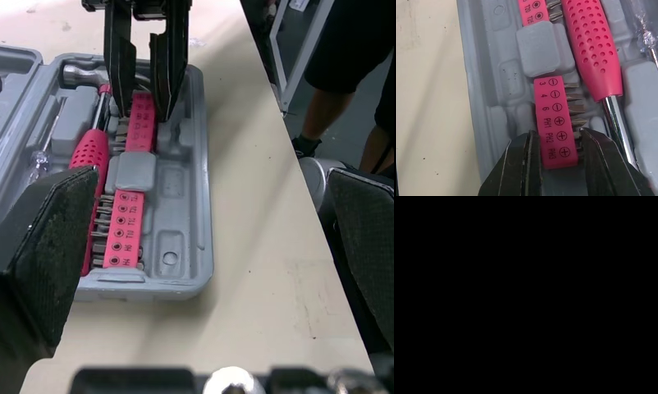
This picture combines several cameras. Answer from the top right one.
<question>I'm about to grab the pink bit holder at pixel (552,119). How wide is it?</question>
<answer>1.7 cm</answer>
<question>Let me know the depth of the pink-handled driver at pixel (593,42).
Options: 5.1 cm | 1.2 cm | 2.5 cm | 10.5 cm</question>
<answer>10.5 cm</answer>
<question>Need to know how long the pink bit holder at pixel (552,119) is before moving on.
Options: 18.5 cm | 4.7 cm | 9.4 cm</question>
<answer>4.7 cm</answer>
